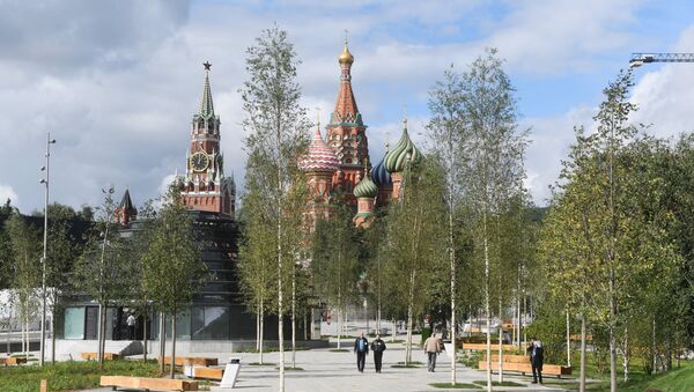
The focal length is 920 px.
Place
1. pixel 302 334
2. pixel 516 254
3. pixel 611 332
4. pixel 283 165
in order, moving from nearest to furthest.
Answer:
pixel 611 332 < pixel 283 165 < pixel 516 254 < pixel 302 334

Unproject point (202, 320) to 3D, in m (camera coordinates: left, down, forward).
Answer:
(9.17, 7.96, 58.66)

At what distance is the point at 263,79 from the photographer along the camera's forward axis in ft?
101

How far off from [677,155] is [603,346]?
15689 millimetres

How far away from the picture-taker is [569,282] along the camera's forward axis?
25219 millimetres

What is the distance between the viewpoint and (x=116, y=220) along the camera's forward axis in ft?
156

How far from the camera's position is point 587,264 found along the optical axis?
80.0ft

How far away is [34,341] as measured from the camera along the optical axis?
71.7m

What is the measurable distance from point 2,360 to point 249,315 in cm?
1887

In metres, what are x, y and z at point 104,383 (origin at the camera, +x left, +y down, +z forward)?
(8.55, 6.61, 32.47)

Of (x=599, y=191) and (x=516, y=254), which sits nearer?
(x=599, y=191)

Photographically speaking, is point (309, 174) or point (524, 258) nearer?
point (309, 174)

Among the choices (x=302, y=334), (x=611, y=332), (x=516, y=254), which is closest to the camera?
(x=611, y=332)

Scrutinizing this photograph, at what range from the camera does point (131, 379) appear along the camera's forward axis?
102ft

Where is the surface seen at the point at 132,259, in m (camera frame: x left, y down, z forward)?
(10.06, 2.98, 43.16)

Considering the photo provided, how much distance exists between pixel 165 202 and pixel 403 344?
3688 centimetres

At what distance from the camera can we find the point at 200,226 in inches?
2552

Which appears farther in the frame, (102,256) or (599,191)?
(102,256)

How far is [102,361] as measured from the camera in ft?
129

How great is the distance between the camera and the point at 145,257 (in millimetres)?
36656

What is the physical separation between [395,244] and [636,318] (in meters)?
16.1

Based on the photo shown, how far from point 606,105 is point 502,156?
8005 millimetres

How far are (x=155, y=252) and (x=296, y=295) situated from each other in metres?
16.8
